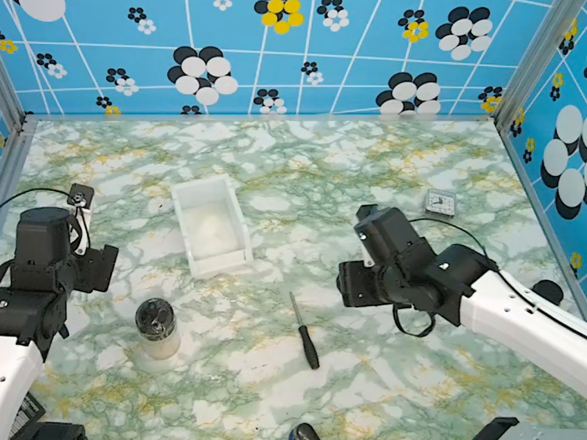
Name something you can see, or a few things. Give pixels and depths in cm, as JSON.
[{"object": "black handled screwdriver", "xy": [302, 327], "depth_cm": 89.4}, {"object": "white plastic bin", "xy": [215, 231], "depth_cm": 102.8}, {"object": "small grey square box", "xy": [443, 203], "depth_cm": 104.2}, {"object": "white jar black lid", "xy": [155, 320], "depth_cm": 79.8}]
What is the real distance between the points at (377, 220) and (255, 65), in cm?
61.2
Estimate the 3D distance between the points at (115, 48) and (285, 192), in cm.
48.8
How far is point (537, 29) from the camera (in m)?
1.068
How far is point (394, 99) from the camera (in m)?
1.230
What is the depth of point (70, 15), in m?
1.058
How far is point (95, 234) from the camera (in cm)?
102.7
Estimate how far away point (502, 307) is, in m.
0.522
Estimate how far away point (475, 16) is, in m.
1.044
